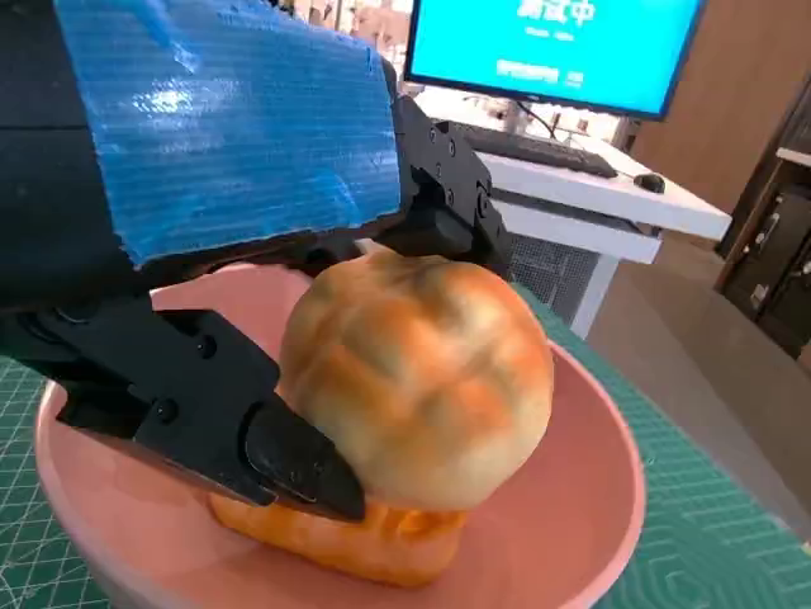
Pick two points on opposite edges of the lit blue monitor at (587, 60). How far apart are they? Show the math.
True size ≈ 58.3 cm
Endpoints: (407, 60), (684, 60)
Size in pixels = 684 - 407 = 277 px
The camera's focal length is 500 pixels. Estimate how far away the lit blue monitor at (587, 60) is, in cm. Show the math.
Distance from the camera = focal length × true size / size in pixels = 500 × 58.3 / 277 = 105.2 cm
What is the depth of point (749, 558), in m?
0.257
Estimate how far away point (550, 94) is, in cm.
108.6
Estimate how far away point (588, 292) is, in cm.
140.0
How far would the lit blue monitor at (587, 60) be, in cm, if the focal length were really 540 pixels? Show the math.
Distance from the camera = focal length × true size / size in pixels = 540 × 58.3 / 277 = 113.7 cm
